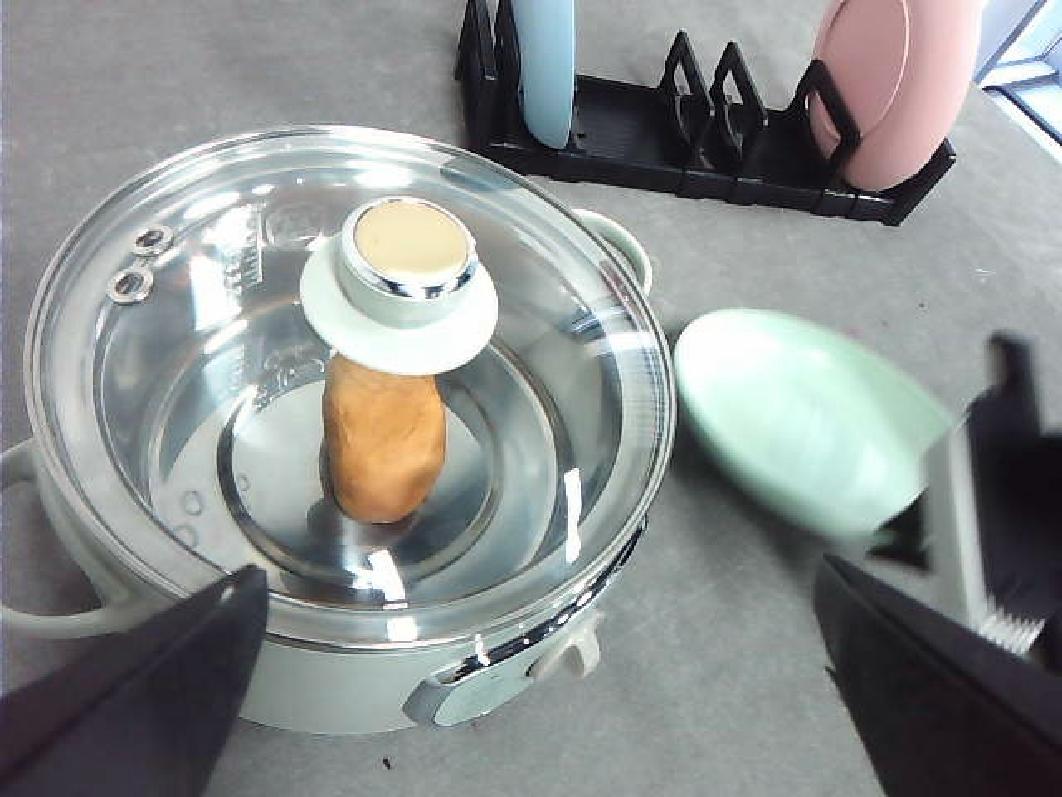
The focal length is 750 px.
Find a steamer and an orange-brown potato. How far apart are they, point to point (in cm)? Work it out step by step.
Steamer: at (100, 550), depth ≈ 23.6 cm
Orange-brown potato: at (384, 439), depth ≈ 31.9 cm
Gap in the image plane ≈ 7.6 cm
Depth gap = 31.9 − 23.6 = 8.3 cm
Total distance = √(gap in the image plane² + depth gap²) = √(7.6² + 8.3²) = 11.3 cm
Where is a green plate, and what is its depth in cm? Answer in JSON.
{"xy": [797, 417], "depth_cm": 51.7}
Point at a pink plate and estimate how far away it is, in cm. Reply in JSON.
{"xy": [896, 85], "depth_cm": 56.4}
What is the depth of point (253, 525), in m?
0.35
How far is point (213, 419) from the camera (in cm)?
36.4
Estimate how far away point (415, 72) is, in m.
0.63
